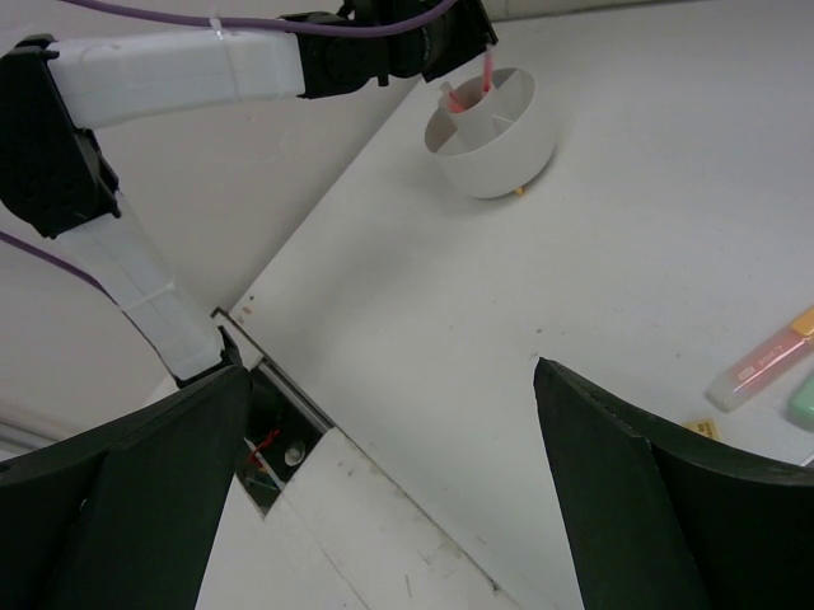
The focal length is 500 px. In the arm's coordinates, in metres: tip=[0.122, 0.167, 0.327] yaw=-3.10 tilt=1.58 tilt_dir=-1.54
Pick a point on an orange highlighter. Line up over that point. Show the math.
Orange highlighter: pixel (790, 346)
Spot straight below the gripper: (637, 578)
Error right in the image ≈ 0.152 m
Error up in the image ≈ 0.133 m
Image right, in the arm's axes = (cos(yaw), sin(yaw)) = (cos(-3.10), sin(-3.10)) = (-0.999, -0.042)
Image up, in the arm's axes = (-sin(yaw), cos(yaw)) = (0.042, -0.999)
Move = error right × image right + error up × image up = 0.152 × (-0.999, -0.042) + 0.133 × (0.042, -0.999) = (-0.146, -0.139) m
Target = tip + move = (0.122, 0.167) + (-0.146, -0.139) = (-0.024, 0.028) m
Distance to move = √((-0.146)² + (-0.139)²) = 0.202 m
Lined up already (within 0.02 m)? 0.202 ≥ 0.02, so no
